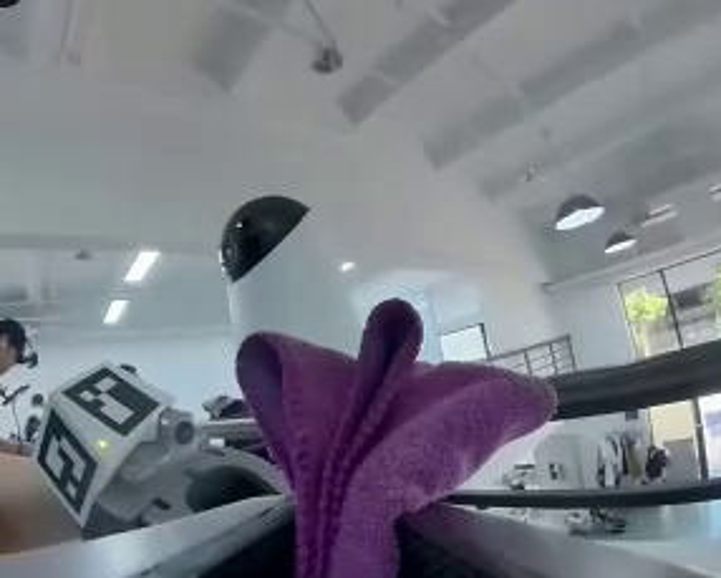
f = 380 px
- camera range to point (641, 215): 583.3 centimetres.
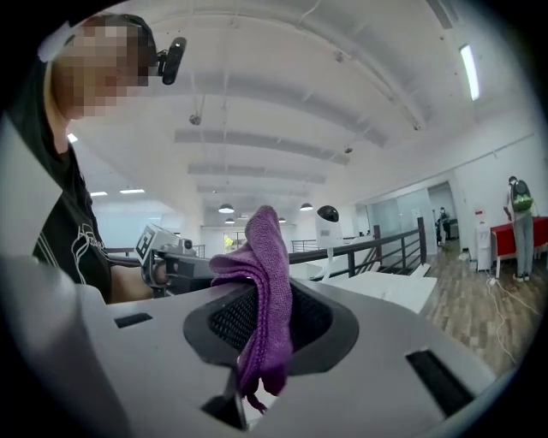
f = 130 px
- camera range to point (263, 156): 422.5 centimetres.
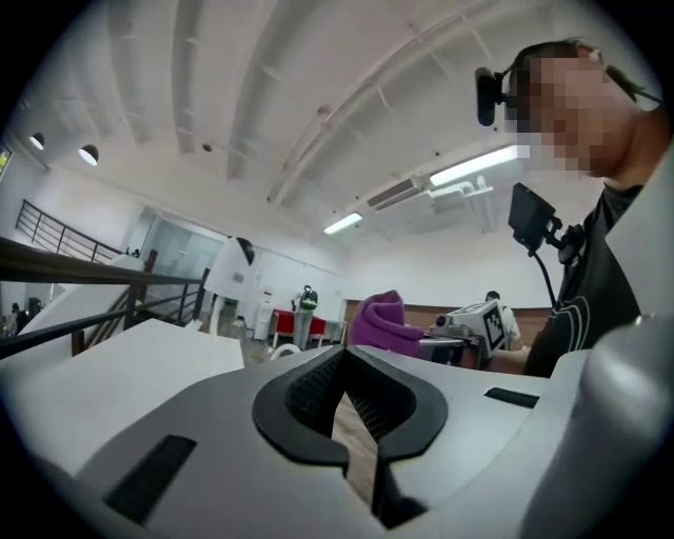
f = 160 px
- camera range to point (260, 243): 398.7 centimetres.
